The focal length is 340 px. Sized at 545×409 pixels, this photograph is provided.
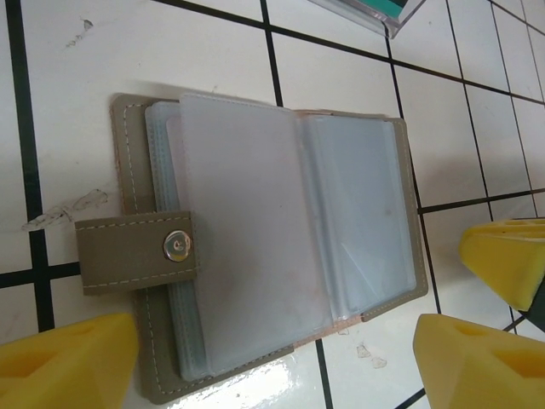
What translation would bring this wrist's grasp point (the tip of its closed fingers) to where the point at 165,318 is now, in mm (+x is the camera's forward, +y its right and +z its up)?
(16, -36, -2)

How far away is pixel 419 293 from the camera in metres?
0.19

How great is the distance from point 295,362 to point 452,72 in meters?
0.25

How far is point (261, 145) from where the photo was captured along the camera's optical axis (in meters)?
0.14

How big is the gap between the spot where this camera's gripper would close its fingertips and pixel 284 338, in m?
0.04

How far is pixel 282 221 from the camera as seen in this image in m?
0.14

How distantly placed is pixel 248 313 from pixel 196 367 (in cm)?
2.5

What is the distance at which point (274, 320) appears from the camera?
0.13 meters

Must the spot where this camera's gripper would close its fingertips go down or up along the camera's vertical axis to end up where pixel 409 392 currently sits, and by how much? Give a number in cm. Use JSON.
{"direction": "down", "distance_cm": 6.7}

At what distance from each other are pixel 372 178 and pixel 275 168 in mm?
62

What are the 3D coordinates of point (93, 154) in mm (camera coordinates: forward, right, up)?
(110, -58, 17)

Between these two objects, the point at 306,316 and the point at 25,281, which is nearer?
the point at 25,281

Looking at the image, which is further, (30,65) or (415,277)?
(415,277)

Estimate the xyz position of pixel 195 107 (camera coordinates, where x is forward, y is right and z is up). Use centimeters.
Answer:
(12.2, -2.7, 3.6)

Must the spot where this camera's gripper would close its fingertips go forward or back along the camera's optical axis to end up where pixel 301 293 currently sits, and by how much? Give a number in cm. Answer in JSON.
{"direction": "forward", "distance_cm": 4.2}

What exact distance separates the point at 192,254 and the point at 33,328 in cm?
4.8

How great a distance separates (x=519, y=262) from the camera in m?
0.15

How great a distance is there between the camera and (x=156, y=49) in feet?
0.42

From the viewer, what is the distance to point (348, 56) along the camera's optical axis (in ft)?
0.64

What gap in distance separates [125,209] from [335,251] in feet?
0.29

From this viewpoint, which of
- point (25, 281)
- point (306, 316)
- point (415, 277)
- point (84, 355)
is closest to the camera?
point (84, 355)

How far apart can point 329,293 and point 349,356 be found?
39 millimetres

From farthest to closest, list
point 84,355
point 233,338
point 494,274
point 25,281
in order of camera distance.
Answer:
point 494,274
point 233,338
point 25,281
point 84,355

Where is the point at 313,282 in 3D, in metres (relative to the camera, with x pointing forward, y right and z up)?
(0.141, 0.018, -0.032)

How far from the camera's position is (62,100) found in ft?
0.35

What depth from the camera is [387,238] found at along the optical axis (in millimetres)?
175

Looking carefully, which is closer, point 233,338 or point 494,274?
point 233,338
